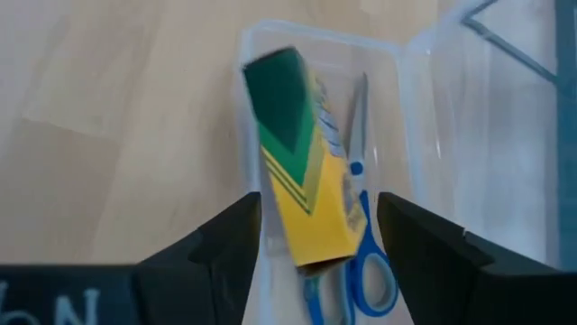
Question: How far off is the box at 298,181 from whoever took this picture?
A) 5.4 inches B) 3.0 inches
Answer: A) 5.4 inches

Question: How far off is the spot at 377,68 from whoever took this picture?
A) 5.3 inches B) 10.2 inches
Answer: B) 10.2 inches

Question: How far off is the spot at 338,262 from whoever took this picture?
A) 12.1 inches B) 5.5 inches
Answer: B) 5.5 inches

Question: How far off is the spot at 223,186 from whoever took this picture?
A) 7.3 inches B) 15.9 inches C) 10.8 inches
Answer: A) 7.3 inches

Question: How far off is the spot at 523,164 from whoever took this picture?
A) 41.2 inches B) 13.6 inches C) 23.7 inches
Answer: B) 13.6 inches

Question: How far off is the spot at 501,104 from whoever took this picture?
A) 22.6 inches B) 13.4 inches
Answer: B) 13.4 inches

